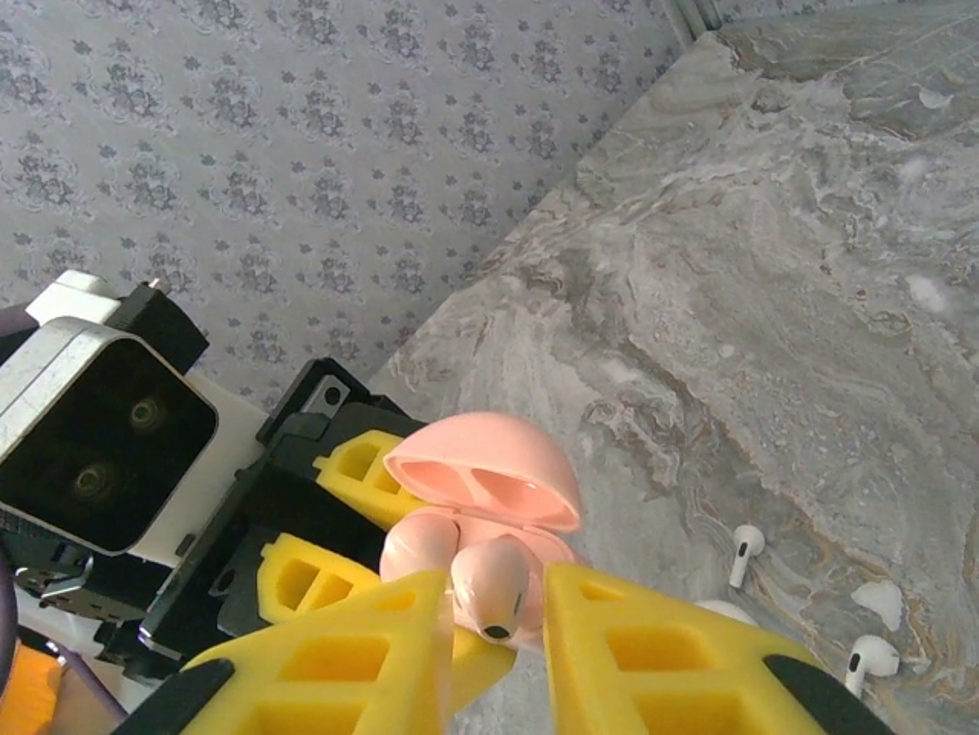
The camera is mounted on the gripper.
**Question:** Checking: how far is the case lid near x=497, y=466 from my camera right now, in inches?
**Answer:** 4.3 inches

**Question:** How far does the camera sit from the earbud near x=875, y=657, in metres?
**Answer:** 0.246 metres

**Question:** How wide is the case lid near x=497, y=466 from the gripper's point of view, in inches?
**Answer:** 0.8 inches

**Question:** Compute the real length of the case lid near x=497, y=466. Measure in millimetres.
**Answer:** 36 millimetres

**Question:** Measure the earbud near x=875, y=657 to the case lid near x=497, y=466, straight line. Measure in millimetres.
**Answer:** 234 millimetres

